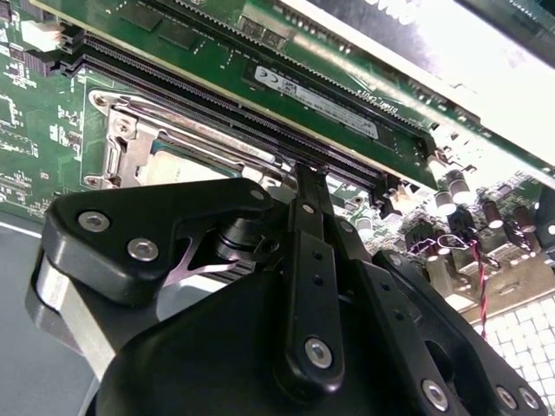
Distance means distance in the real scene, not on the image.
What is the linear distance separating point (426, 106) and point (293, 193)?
0.09 m

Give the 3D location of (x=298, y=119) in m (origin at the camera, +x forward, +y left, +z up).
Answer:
(0.106, -0.007, 0.027)

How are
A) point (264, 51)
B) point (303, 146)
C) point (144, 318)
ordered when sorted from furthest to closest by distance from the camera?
point (303, 146)
point (264, 51)
point (144, 318)

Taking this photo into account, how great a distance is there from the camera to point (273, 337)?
0.07 m

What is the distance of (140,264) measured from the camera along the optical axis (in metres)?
0.07

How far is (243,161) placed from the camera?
0.513ft

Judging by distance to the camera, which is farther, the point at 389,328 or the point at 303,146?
the point at 303,146

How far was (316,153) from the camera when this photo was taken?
153 mm

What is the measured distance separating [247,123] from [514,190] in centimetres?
12.7

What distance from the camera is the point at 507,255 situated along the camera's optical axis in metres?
0.17

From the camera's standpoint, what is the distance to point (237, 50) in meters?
0.11

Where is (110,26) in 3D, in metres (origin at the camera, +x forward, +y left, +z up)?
(0.092, 0.045, 0.049)

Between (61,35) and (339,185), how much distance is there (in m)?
0.12

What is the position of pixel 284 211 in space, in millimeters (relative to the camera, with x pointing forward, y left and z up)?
(124, -3, -2)

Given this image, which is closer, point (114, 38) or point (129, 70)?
point (114, 38)

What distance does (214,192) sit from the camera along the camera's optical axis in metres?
0.10

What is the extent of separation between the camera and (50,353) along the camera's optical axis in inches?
7.26

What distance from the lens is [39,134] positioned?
0.533ft

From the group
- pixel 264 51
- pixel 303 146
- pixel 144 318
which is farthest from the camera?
pixel 303 146

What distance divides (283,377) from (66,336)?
52 millimetres

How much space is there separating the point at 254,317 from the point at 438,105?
54 mm

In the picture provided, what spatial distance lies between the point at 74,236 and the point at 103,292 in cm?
1.3

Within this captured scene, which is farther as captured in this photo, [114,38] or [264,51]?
[264,51]
